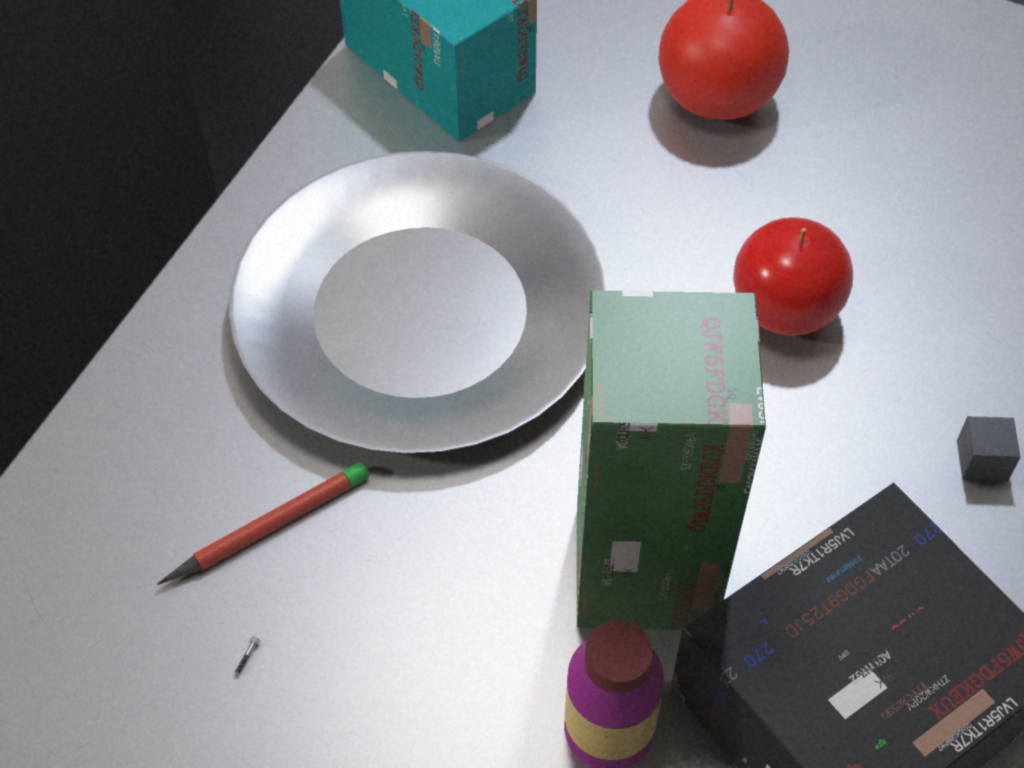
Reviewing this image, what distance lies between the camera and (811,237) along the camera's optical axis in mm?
869

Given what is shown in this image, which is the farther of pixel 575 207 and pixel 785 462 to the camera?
pixel 575 207

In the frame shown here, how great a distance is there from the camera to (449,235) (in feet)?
3.10

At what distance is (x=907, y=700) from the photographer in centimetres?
70.8

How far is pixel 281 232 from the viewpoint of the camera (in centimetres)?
93.0

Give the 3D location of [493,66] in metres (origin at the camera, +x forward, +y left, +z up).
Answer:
(0.965, 0.011, 0.196)

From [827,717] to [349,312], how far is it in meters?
0.37

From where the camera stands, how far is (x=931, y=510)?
843mm

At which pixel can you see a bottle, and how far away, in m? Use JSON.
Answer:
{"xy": [613, 696], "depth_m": 0.703}

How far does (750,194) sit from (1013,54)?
221mm

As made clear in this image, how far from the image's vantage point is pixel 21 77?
4.396ft

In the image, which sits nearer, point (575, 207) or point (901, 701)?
point (901, 701)

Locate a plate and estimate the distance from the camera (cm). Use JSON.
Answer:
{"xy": [416, 301], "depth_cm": 91.7}

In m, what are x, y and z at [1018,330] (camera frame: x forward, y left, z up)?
(0.910, -0.294, 0.031)

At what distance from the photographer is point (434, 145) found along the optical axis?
99.2 cm

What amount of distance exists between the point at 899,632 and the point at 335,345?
358 millimetres

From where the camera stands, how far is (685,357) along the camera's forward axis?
661mm

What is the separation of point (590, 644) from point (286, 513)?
20.8cm

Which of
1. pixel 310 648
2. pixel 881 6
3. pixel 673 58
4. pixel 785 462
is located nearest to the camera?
pixel 310 648
